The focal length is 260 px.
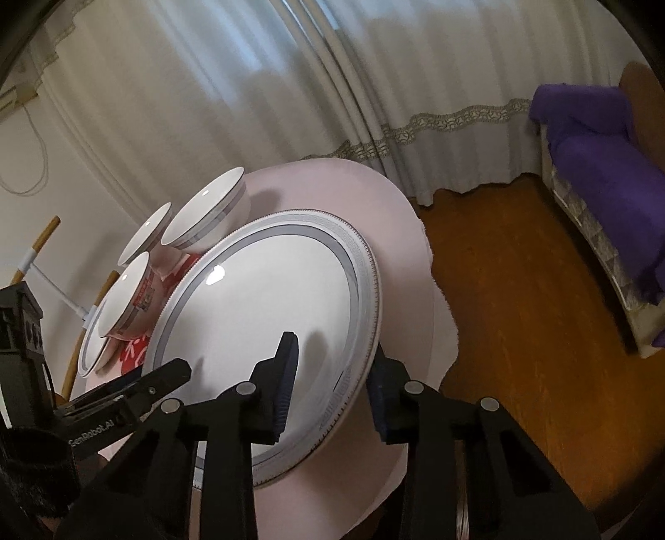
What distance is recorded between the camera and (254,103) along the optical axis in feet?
2.635

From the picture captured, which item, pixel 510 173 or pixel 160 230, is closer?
pixel 160 230

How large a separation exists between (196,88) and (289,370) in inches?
44.32

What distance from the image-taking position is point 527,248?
760 mm

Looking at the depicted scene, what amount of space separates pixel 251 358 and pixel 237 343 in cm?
2.0

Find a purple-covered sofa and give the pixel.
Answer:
[602,186]

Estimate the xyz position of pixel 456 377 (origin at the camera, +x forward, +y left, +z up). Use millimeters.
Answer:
(646, -382, -307)

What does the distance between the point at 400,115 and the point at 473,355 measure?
870mm

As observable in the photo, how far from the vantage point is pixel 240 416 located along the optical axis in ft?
0.208

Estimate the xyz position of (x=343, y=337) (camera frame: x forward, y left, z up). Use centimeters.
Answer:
(12.3, -0.8, -3.1)

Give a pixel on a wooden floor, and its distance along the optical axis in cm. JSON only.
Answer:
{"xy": [519, 311], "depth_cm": 65.6}

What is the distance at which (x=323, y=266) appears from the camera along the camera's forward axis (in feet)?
0.522

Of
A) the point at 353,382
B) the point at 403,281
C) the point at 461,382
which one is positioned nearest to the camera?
the point at 353,382

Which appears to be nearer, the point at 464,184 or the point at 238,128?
the point at 238,128

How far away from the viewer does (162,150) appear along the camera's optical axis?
919 mm

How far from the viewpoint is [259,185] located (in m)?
0.360

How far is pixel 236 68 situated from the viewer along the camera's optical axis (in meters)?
0.683

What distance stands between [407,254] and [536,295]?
0.825 metres

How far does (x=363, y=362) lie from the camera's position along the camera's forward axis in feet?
0.307
